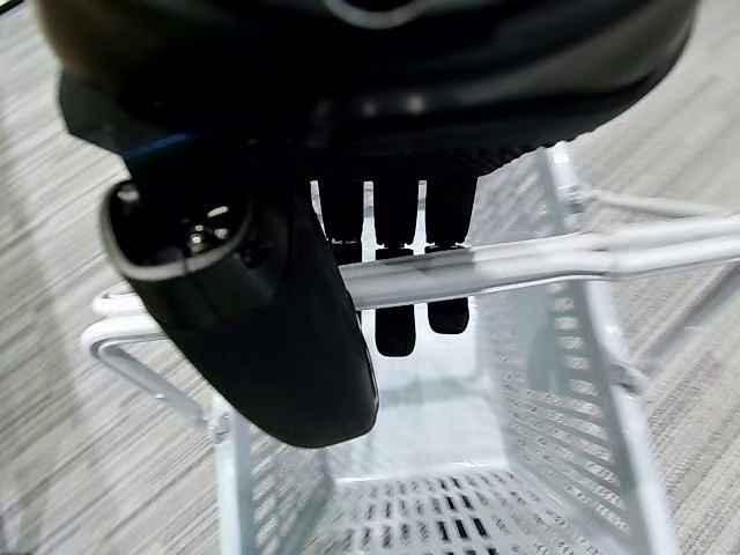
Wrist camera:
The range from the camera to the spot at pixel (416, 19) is 4 cm.
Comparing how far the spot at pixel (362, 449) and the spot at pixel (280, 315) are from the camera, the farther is the spot at pixel (362, 449).
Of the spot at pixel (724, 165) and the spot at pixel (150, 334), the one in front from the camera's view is the spot at pixel (150, 334).
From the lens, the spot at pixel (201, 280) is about 5 cm away.
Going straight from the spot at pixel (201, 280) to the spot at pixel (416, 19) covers 5 cm.
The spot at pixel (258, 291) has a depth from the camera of 6 cm.
